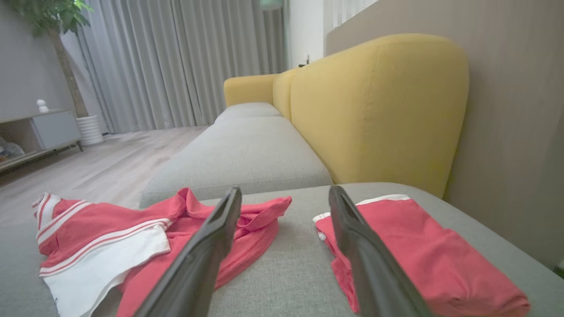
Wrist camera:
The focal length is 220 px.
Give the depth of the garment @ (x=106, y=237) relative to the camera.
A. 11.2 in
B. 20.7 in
A. 11.2 in
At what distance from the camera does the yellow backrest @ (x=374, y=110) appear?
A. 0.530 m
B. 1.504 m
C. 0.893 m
A. 0.530 m
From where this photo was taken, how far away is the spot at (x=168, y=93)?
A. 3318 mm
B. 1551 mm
A. 3318 mm
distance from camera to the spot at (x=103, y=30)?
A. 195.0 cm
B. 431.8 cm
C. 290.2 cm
C. 290.2 cm
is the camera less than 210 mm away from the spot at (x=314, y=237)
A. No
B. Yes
A. No
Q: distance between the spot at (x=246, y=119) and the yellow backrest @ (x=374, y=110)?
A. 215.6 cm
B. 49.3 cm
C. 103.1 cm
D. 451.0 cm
C. 103.1 cm
